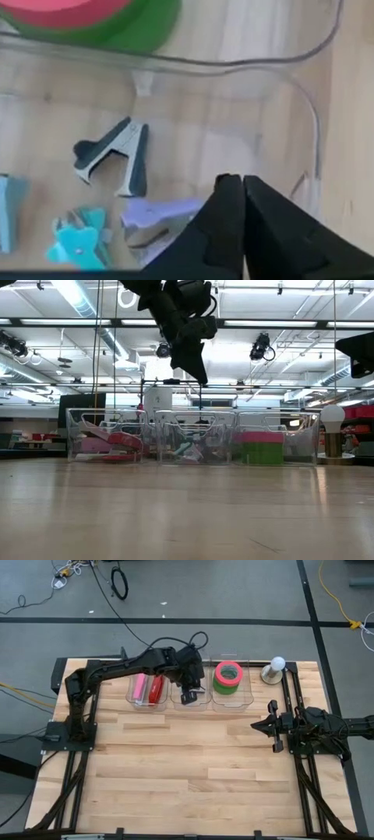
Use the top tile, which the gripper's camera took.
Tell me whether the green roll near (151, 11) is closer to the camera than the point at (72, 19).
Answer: no
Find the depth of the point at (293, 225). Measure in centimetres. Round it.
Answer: 7 cm
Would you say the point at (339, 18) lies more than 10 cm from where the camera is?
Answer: yes
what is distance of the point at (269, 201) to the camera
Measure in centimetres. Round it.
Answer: 9 cm
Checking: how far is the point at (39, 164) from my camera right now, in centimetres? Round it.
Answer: 29 cm
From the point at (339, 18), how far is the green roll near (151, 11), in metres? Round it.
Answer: 0.15 m
